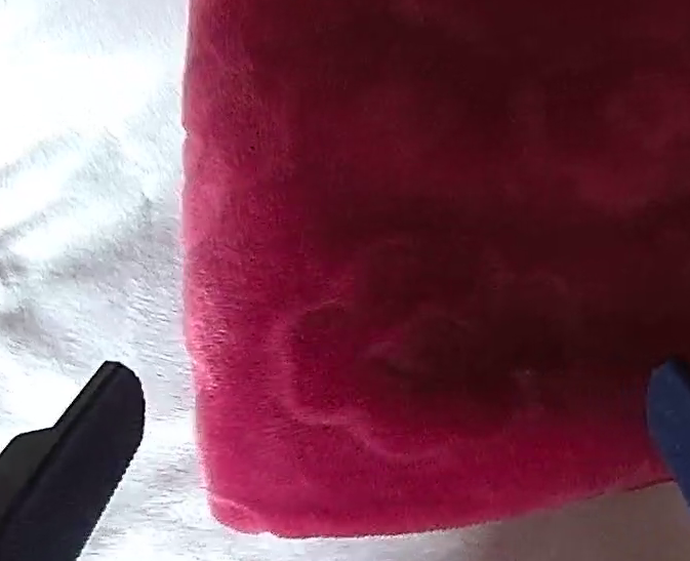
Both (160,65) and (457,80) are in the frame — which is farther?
(160,65)

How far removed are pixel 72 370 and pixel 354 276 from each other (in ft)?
0.465

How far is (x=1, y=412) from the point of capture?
248 mm

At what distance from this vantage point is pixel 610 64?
197 mm

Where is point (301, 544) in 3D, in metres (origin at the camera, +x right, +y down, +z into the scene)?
(-0.019, 0.110, 0.251)

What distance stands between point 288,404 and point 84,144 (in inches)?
6.38

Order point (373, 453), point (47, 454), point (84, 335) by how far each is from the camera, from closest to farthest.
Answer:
point (47, 454) → point (373, 453) → point (84, 335)

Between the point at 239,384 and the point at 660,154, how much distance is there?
6.28 inches

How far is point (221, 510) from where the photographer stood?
19.5 centimetres

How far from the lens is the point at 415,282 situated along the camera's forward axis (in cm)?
18.9

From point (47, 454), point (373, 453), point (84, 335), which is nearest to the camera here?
point (47, 454)

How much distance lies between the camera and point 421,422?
18.0 centimetres

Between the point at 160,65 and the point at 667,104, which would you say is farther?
the point at 160,65

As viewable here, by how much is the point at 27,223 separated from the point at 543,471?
233mm

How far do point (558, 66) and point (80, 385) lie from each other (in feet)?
0.736

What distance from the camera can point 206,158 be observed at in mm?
194

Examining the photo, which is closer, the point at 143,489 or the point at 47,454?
the point at 47,454

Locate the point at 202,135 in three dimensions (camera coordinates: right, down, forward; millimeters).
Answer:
(-45, -45, 194)

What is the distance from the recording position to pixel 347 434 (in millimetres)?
183

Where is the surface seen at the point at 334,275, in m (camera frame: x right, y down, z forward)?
(-0.003, -0.001, 0.188)

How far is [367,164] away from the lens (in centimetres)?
19.1

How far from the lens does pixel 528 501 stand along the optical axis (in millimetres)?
183

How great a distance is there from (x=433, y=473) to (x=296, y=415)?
0.043 meters
